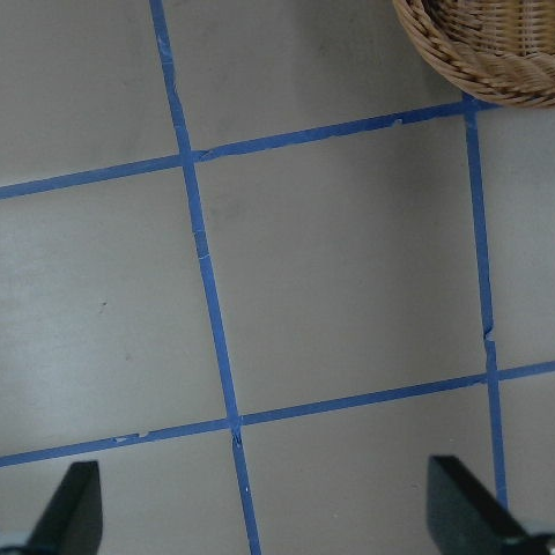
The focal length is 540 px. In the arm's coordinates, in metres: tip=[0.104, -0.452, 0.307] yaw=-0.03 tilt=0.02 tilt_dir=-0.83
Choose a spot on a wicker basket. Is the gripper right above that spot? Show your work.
Wicker basket: pixel (512, 52)
Where the gripper would land: (233, 304)
Gap right in the image: about 0.220 m
Gap up in the image: about 0.199 m
Image right, in the arm's axes = (cos(yaw), sin(yaw)) = (cos(-0.03), sin(-0.03)) = (1.000, -0.030)
Image up, in the arm's axes = (-sin(yaw), cos(yaw)) = (0.030, 1.000)
Move = gap right * image right + gap up * image up = 0.220 * (1.000, -0.030) + 0.199 * (0.030, 1.000) = (0.226, 0.192) m
Goal = tip + move = (0.104, -0.452) + (0.226, 0.192) = (0.330, -0.260) m
Length of the move = sqrt(0.226^2 + 0.192^2) = 0.297 m
Lined up (within 0.02 m)? 0.297 >= 0.02, so no
